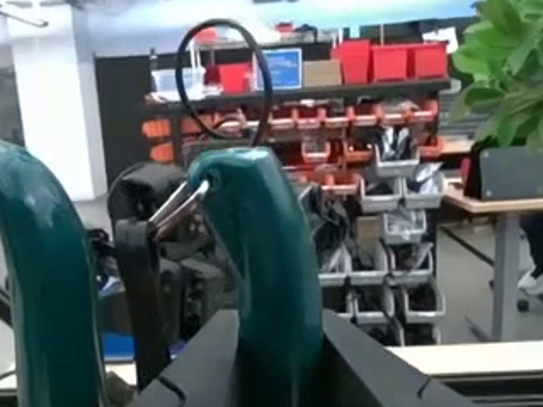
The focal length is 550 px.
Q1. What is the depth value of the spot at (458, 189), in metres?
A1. 2.236 metres.

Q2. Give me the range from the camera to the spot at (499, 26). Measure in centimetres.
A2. 42.4 centimetres.

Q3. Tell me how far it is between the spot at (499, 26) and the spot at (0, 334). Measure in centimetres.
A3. 299.1 centimetres.

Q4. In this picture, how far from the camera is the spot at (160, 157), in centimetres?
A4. 258.3 centimetres.

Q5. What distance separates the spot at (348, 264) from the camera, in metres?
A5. 2.193 metres.

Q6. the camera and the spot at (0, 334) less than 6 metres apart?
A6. Yes.

